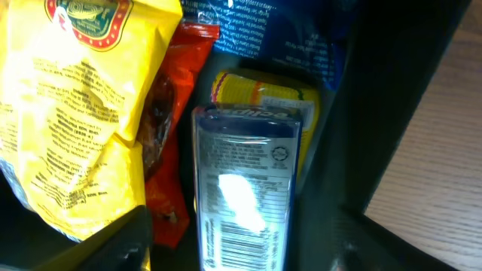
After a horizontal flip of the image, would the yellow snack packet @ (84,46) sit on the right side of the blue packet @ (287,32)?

Yes

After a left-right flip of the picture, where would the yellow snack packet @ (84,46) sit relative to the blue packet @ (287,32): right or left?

Right

